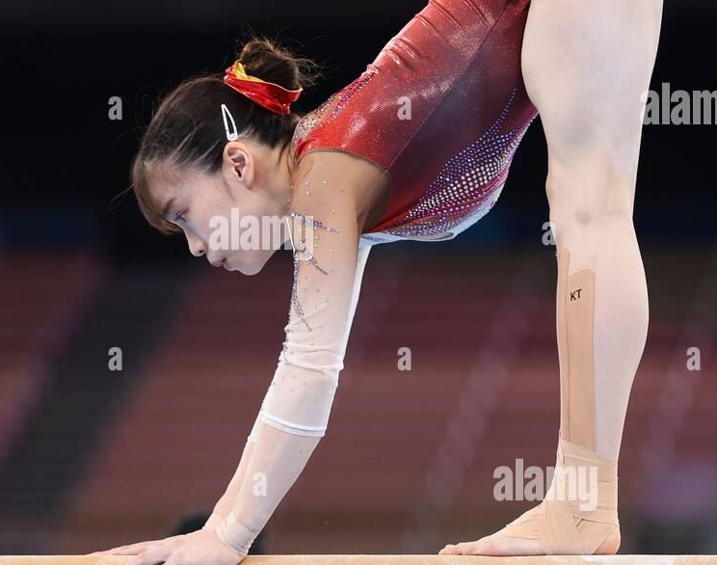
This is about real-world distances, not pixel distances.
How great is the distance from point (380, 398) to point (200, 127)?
13222mm

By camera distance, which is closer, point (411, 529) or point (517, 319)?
point (411, 529)

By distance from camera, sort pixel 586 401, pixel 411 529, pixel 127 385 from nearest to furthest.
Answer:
pixel 586 401, pixel 411 529, pixel 127 385

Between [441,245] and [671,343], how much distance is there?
3477 mm

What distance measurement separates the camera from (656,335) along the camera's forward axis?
1978cm

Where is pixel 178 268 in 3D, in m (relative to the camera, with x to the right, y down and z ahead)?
(-1.33, -0.10, 21.89)

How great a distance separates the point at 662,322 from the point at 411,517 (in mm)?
4222

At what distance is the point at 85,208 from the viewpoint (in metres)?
22.3

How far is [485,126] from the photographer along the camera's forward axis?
5389 mm

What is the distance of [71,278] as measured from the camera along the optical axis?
72.2 feet

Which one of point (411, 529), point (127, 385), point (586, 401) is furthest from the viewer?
point (127, 385)

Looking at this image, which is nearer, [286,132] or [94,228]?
[286,132]

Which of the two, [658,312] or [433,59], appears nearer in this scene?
[433,59]

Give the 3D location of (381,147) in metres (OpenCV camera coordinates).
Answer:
(0.04, -0.23, 5.14)

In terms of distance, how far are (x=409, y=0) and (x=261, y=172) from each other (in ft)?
39.2

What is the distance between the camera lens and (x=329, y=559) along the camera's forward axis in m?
4.88

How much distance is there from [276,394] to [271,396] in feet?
0.17

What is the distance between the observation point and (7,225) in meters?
23.2

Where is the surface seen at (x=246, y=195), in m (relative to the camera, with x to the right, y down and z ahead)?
(-0.20, -0.16, 5.28)

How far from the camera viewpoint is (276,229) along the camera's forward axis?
5318 mm

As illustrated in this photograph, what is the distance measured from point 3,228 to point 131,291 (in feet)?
6.77

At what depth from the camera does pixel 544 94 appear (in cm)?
500

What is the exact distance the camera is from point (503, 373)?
63.1 feet
